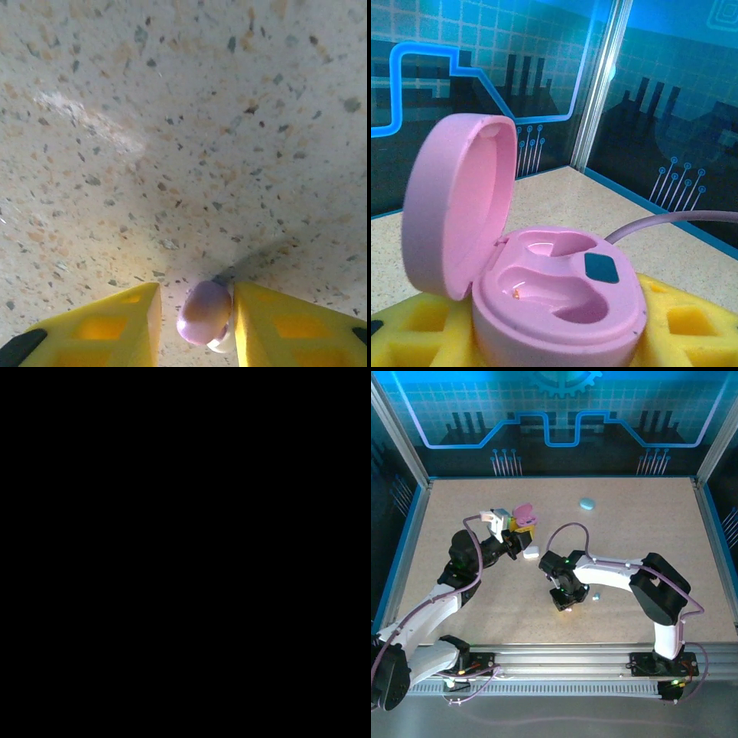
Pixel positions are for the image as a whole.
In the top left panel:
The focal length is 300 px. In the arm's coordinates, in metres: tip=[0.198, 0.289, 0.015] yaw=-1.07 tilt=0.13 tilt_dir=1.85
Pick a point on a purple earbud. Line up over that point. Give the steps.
Purple earbud: at (205, 312)
Going straight down, the gripper lands at: (196, 297)
Error right in the image ≈ 0.004 m
Error up in the image ≈ -0.002 m
Image right, in the arm's axes = (cos(yaw), sin(yaw)) = (cos(-1.07), sin(-1.07)) = (0.480, -0.877)
Image up, in the arm's axes = (-sin(yaw), cos(yaw)) = (0.877, 0.480)
Move = error right × image right + error up × image up = 0.004 × (0.480, -0.877) + (-0.002) × (0.877, 0.480) = (0.000, -0.004) m
New position = tip + move = (0.198, 0.289) + (0.000, -0.004) = (0.198, 0.285) m
Distance to move = √(0.000² + (-0.004)²) = 0.004 m
Lined up before the move (within 0.02 m)? 0.004 < 0.02, so yes
